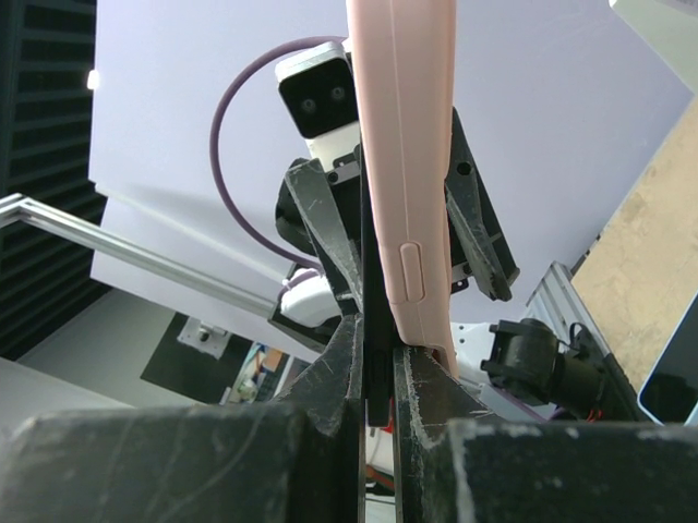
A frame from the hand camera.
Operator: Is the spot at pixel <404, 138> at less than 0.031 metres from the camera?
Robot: no
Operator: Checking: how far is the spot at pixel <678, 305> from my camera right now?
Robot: The distance between the lens and the spot at pixel <678, 305> is 48.9 centimetres.
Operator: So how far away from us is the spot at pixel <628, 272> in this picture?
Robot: From where the picture was taken, the spot at pixel <628, 272> is about 60.3 centimetres away.
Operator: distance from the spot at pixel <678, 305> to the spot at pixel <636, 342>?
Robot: A straight line from the spot at pixel <678, 305> to the spot at pixel <636, 342> would be 6.9 centimetres long.
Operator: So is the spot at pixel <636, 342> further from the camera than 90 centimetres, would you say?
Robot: no
